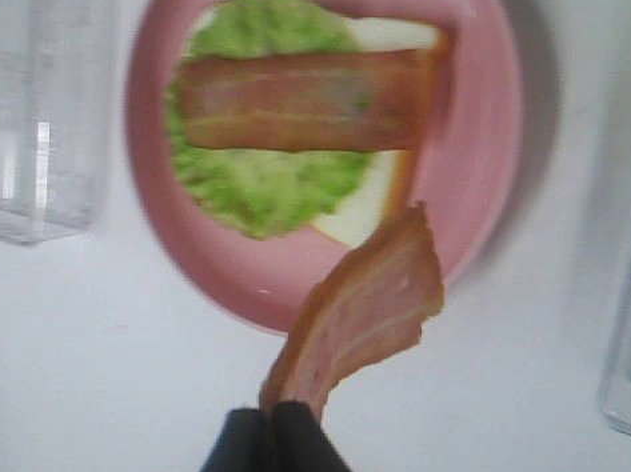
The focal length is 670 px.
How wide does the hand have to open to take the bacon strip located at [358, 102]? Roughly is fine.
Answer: 42 mm
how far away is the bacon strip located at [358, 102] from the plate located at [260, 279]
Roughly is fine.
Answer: 109 mm
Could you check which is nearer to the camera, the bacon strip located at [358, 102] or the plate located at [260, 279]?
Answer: the bacon strip
